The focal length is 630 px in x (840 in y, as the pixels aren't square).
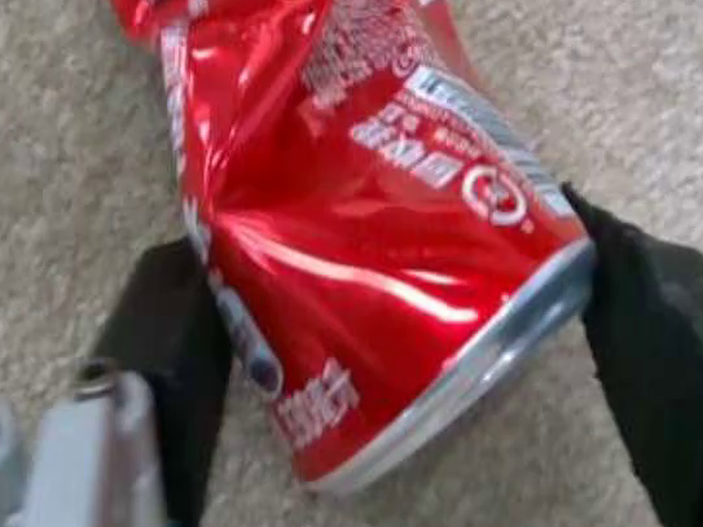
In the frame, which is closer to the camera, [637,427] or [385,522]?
[637,427]

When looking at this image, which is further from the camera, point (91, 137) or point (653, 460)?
point (91, 137)

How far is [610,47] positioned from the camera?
16.3cm

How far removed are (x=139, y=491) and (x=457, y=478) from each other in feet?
0.23

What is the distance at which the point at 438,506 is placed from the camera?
125 millimetres

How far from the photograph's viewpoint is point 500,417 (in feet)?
0.43

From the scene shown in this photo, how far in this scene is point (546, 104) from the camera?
0.16 m

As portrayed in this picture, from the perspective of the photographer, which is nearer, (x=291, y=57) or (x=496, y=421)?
(x=291, y=57)

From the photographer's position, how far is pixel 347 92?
106 millimetres

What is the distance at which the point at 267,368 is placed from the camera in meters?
0.10

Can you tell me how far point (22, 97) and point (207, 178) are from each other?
0.06m

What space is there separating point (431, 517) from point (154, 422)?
0.06 m

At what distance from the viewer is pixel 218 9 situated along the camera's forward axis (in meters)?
0.11

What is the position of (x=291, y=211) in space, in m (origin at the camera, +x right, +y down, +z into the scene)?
(-0.009, -0.006, 0.098)

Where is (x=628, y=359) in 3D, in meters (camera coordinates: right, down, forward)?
(0.045, 0.012, 0.102)

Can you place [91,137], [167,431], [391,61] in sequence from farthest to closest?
1. [91,137]
2. [391,61]
3. [167,431]

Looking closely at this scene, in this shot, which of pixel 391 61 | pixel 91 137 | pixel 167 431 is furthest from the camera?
pixel 91 137

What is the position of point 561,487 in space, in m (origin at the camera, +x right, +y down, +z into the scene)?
(0.043, 0.034, 0.129)

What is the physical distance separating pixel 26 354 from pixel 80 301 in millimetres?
12

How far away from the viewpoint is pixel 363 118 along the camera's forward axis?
0.343ft

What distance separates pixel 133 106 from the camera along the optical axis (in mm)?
140

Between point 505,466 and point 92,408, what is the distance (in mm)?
84
